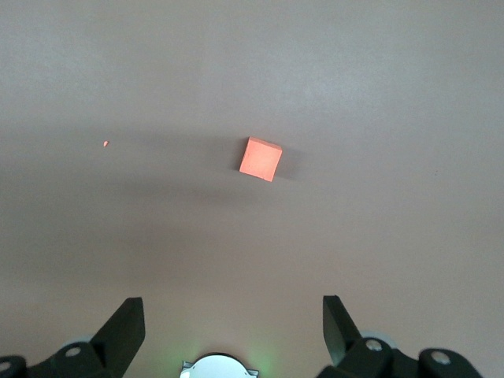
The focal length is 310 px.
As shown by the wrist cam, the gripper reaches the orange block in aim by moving up.
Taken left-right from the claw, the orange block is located 2.8 cm to the right.
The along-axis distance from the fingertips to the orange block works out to 39.1 cm.
